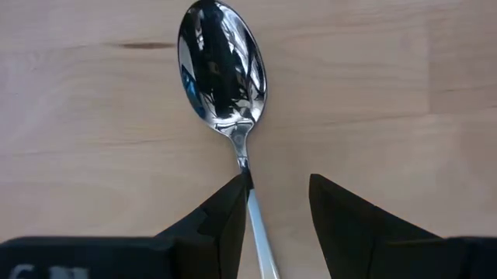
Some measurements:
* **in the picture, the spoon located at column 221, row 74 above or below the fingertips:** above
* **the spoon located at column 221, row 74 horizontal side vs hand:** left
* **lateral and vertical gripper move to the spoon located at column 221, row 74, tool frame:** left by 22 mm; up by 46 mm
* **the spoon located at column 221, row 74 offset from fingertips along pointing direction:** 14 mm
